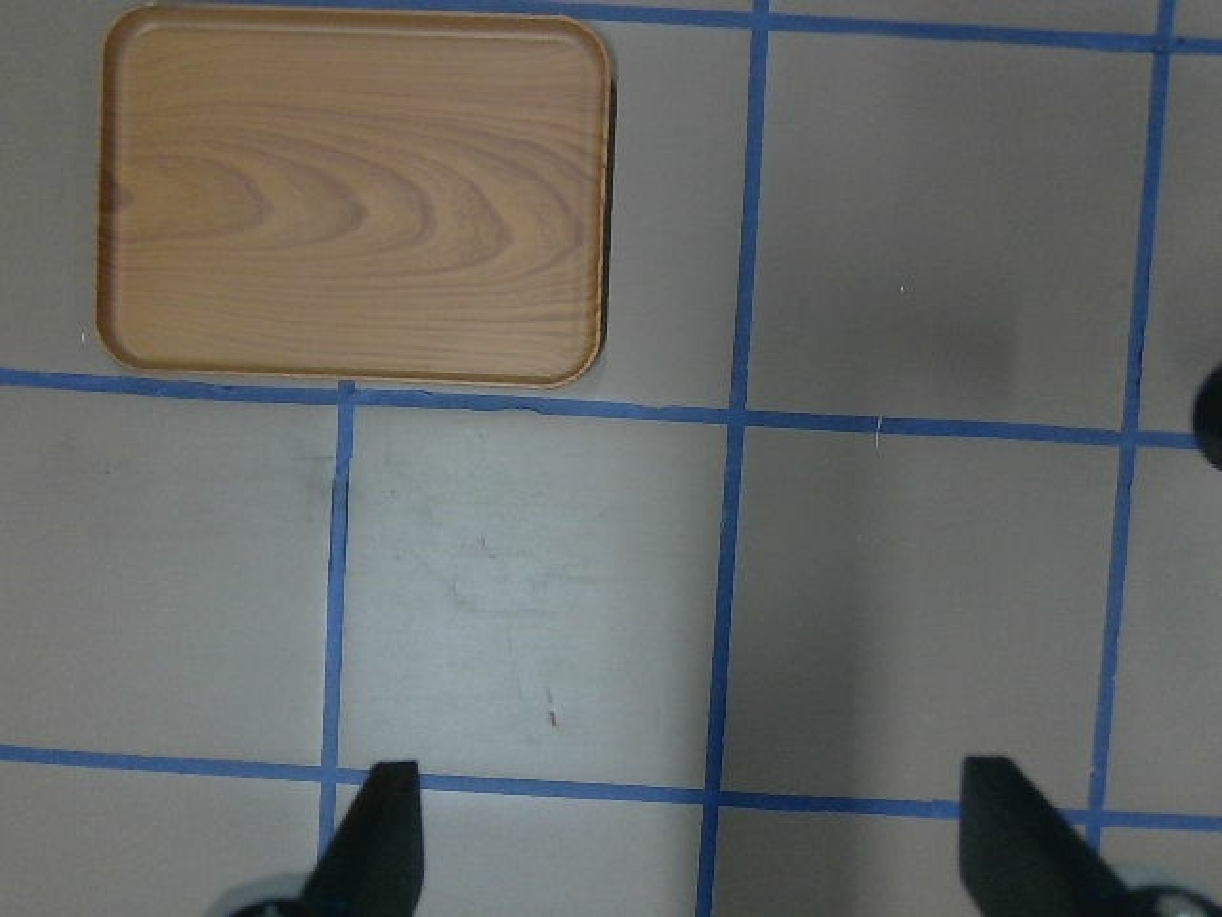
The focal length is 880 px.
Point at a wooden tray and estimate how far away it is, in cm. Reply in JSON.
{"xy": [354, 197], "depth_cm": 53.7}
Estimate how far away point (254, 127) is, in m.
0.536
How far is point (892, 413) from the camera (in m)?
0.541
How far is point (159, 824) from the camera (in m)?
0.556
